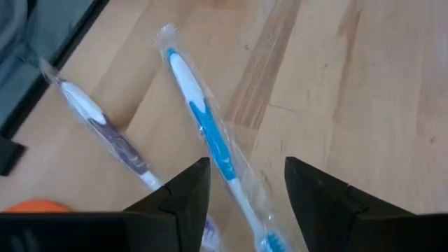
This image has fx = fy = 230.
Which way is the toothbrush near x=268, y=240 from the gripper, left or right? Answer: Hmm, right.
